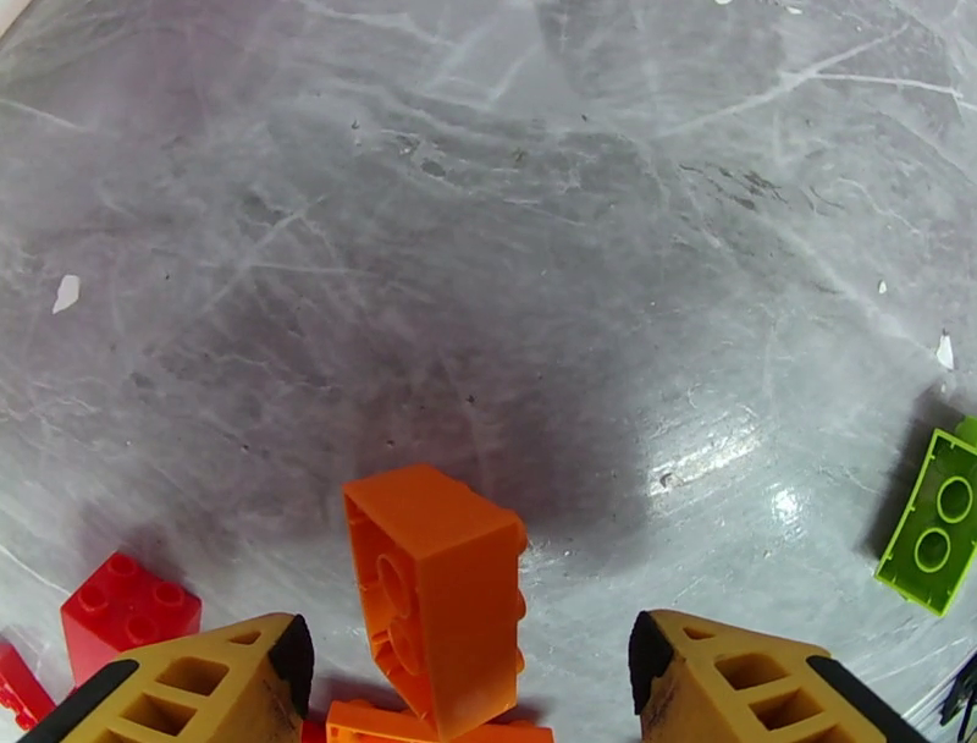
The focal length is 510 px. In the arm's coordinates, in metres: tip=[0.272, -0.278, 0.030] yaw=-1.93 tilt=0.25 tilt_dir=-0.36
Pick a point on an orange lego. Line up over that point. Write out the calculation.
Orange lego: pixel (435, 548)
Spot straight below the gripper: (486, 638)
Offset right in the image ≈ -0.008 m
Offset up in the image ≈ 0.027 m
Image right, in the arm's axes = (cos(yaw), sin(yaw)) = (cos(-1.93), sin(-1.93)) = (-0.352, -0.936)
Image up, in the arm's axes = (-sin(yaw), cos(yaw)) = (0.936, -0.352)
Move = offset right × image right + offset up × image up = -0.008 × (-0.352, -0.936) + 0.027 × (0.936, -0.352) = (0.028, -0.002) m
Target = tip + move = (0.272, -0.278) + (0.028, -0.002) = (0.300, -0.280) m
Length of the move = √(0.028² + (-0.002)²) = 0.028 m
Lined up to begin with (within 0.02 m)? 0.028 ≥ 0.02, so no
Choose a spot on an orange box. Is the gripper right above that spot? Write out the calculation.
Orange box: pixel (354, 721)
Spot straight below the gripper: (486, 638)
Offset right in the image ≈ -0.035 m
Offset up in the image ≈ -0.046 m
Image right, in the arm's axes = (cos(yaw), sin(yaw)) = (cos(-1.93), sin(-1.93)) = (-0.352, -0.936)
Image up, in the arm's axes = (-sin(yaw), cos(yaw)) = (0.936, -0.352)
Move = offset right × image right + offset up × image up = -0.035 × (-0.352, -0.936) + (-0.046) × (0.936, -0.352) = (-0.031, 0.049) m
Target = tip + move = (0.272, -0.278) + (-0.031, 0.049) = (0.241, -0.229) m
Length of the move = √((-0.031)² + 0.049²) = 0.058 m
Lined up (within 0.02 m)? 0.058 ≥ 0.02, so no
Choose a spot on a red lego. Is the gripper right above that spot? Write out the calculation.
Red lego: pixel (123, 610)
Spot straight below the gripper: (486, 638)
Offset right in the image ≈ -0.091 m
Offset up in the image ≈ -0.010 m (measured in the arm's xy plane; from this camera angle, the point appears above the landing spot)
Image right, in the arm's axes = (cos(yaw), sin(yaw)) = (cos(-1.93), sin(-1.93)) = (-0.352, -0.936)
Image up, in the arm's axes = (-sin(yaw), cos(yaw)) = (0.936, -0.352)
Move = offset right × image right + offset up × image up = -0.091 × (-0.352, -0.936) + (-0.010) × (0.936, -0.352) = (0.023, 0.089) m
Target = tip + move = (0.272, -0.278) + (0.023, 0.089) = (0.295, -0.189) m
Length of the move = √(0.023² + 0.089²) = 0.092 m
Lined up (within 0.02 m)? 0.092 ≥ 0.02, so no
